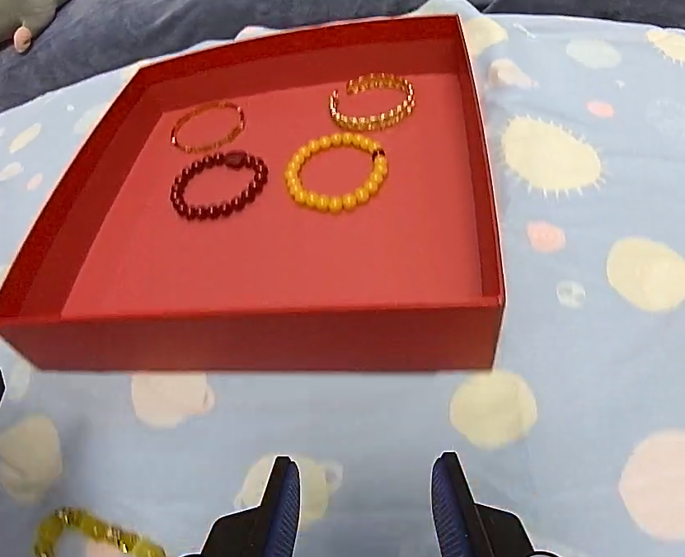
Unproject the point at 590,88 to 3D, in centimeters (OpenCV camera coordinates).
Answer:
(17.3, -14.0, 31.6)

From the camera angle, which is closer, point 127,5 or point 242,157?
point 242,157

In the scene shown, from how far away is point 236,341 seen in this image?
199 millimetres

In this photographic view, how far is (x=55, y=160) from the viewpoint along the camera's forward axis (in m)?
0.396

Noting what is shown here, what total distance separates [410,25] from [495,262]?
21.8cm

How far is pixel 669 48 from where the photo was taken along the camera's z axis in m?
0.345

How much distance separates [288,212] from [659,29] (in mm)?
389

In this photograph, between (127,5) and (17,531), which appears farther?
(127,5)

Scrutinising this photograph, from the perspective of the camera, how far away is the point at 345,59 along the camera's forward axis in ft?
1.125

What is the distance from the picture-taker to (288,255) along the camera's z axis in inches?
10.28

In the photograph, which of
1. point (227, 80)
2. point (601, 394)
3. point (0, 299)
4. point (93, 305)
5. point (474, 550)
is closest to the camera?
point (474, 550)

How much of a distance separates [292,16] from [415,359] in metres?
0.778

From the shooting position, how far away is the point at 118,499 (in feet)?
0.641

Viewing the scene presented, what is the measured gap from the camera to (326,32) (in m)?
0.329

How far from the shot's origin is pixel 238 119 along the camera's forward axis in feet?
1.162

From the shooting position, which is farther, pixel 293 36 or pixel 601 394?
pixel 293 36

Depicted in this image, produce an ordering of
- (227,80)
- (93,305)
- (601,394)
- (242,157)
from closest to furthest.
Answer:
(601,394)
(93,305)
(242,157)
(227,80)

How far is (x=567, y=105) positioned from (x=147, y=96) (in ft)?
1.006

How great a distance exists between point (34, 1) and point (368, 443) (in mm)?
1170

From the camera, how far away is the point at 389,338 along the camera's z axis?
7.35 inches

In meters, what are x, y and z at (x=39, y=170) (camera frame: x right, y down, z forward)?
(-0.268, -0.104, 0.393)

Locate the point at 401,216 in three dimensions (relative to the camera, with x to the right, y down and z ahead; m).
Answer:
(0.030, -0.032, 0.263)

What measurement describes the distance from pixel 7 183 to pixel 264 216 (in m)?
0.297
